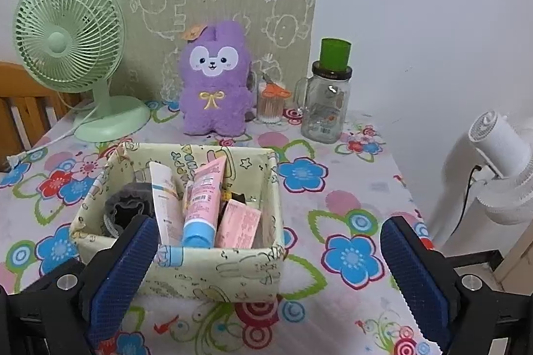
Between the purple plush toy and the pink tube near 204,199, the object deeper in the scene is the purple plush toy.
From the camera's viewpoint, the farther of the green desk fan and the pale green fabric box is the green desk fan.
